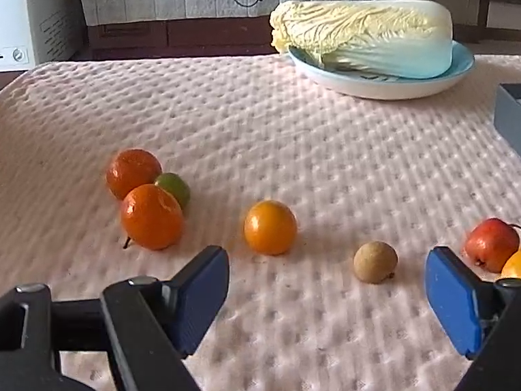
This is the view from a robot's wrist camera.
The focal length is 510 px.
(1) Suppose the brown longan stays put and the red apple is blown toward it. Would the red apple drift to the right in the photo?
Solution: No
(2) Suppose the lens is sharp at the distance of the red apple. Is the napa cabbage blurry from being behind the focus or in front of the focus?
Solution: Behind the focus
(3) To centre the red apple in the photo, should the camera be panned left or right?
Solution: Right
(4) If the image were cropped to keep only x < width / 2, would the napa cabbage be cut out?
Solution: Yes
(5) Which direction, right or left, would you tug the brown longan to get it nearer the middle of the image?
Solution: Left
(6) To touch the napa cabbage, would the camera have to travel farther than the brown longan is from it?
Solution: Yes
